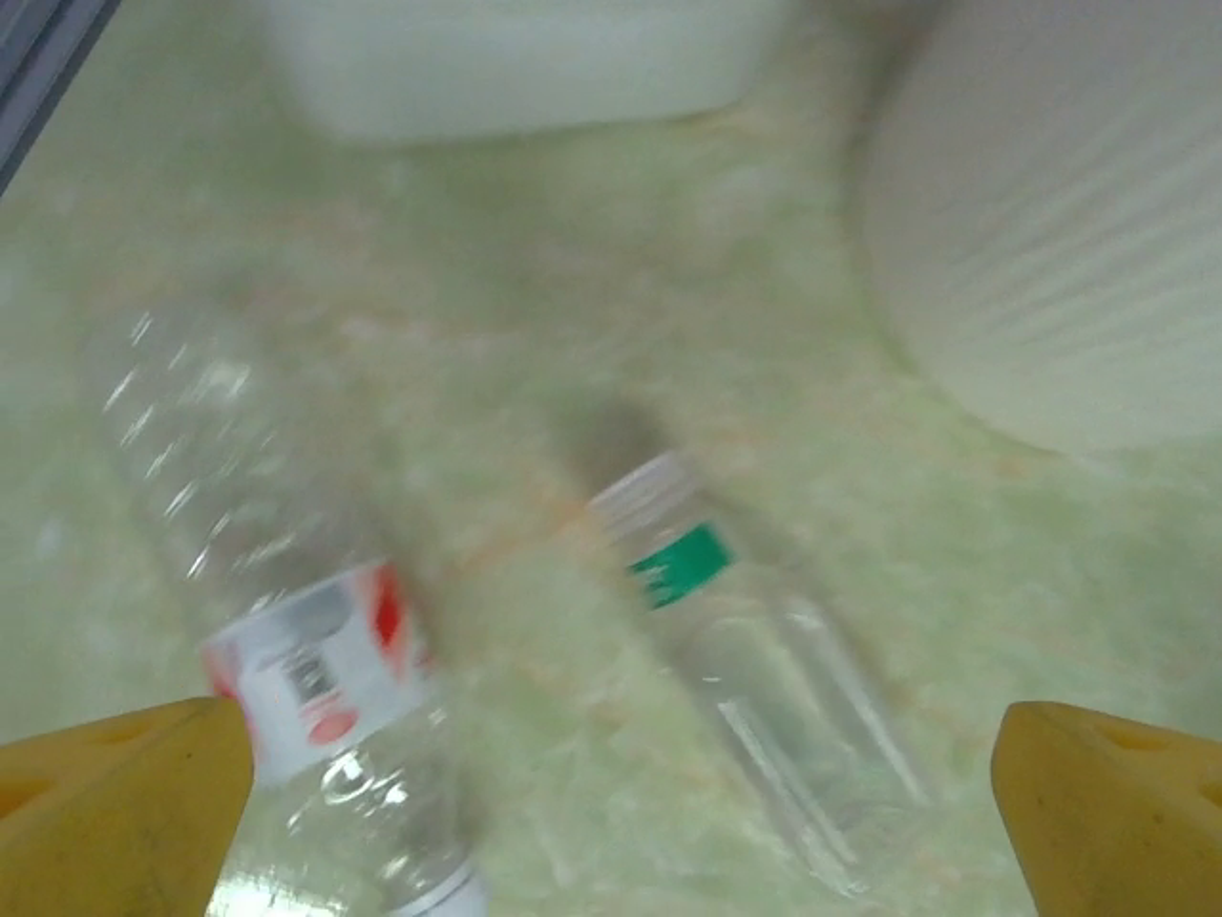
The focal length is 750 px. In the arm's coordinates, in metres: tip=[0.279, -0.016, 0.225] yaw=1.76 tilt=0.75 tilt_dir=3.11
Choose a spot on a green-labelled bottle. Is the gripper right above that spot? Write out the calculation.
Green-labelled bottle: at (762, 690)
Where the gripper would land: (513, 645)
Offset right in the picture: about 0.104 m
Offset up in the picture: about -0.017 m
Picture right, in the arm's axes = (cos(yaw), sin(yaw)) = (cos(1.76), sin(1.76)) = (-0.188, 0.982)
Picture up, in the arm's axes = (-sin(yaw), cos(yaw)) = (-0.982, -0.188)
Move = offset right * picture right + offset up * picture up = 0.104 * (-0.188, 0.982) + (-0.017) * (-0.982, -0.188) = (-0.003, 0.105) m
Target = tip + move = (0.279, -0.016) + (-0.003, 0.105) = (0.276, 0.089) m
Length of the move = sqrt((-0.003)^2 + 0.105^2) = 0.105 m
Lined up (within 0.02 m)? 0.105 >= 0.02, so no
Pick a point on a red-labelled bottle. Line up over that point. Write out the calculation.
Red-labelled bottle: at (287, 614)
Where the gripper would land: (513, 645)
Offset right in the picture: about -0.073 m
Offset up in the picture: about 0.010 m
Picture right, in the arm's axes = (cos(yaw), sin(yaw)) = (cos(1.76), sin(1.76)) = (-0.188, 0.982)
Picture up, in the arm's axes = (-sin(yaw), cos(yaw)) = (-0.982, -0.188)
Move = offset right * picture right + offset up * picture up = -0.073 * (-0.188, 0.982) + 0.010 * (-0.982, -0.188) = (0.004, -0.074) m
Target = tip + move = (0.279, -0.016) + (0.004, -0.074) = (0.283, -0.090) m
Length of the move = sqrt(0.004^2 + (-0.074)^2) = 0.074 m
Lined up to begin with (within 0.02 m)? 0.074 >= 0.02, so no
